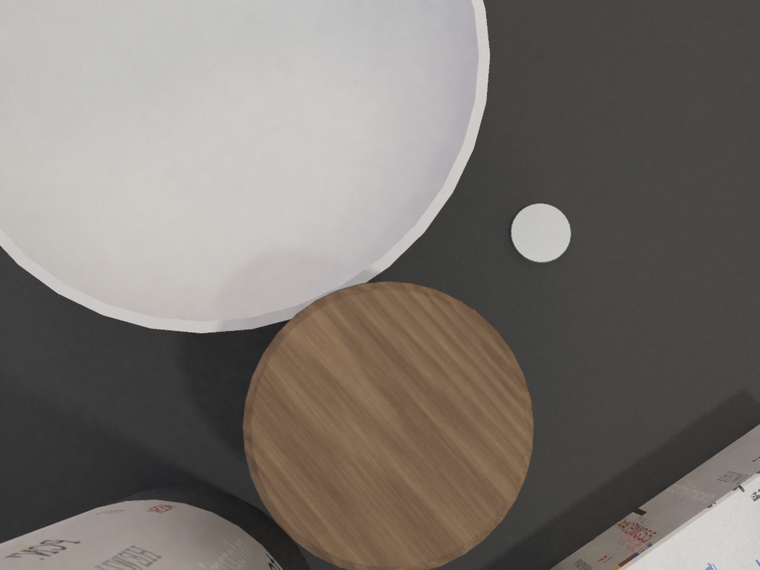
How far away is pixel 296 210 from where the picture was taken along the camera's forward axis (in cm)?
28.2

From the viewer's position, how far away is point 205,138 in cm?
28.6

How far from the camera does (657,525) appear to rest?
247 millimetres

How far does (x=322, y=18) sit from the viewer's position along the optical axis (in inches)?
11.40

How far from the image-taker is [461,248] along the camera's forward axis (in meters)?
0.285

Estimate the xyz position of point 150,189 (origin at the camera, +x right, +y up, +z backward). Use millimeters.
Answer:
(-72, 30, -283)

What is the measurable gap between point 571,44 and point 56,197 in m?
0.169

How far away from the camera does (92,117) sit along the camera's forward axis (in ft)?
0.927

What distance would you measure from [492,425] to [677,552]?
0.281ft

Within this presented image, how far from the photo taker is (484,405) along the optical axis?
0.182 metres

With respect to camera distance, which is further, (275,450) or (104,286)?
(104,286)

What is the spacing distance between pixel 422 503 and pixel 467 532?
11 millimetres

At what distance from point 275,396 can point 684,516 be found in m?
0.124

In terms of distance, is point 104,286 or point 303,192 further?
point 303,192

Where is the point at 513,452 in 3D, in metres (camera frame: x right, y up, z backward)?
(0.027, -0.034, -0.181)

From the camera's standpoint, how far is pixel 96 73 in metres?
0.284

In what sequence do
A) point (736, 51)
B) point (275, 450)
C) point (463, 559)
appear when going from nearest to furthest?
point (275, 450), point (463, 559), point (736, 51)

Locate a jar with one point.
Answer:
(388,427)
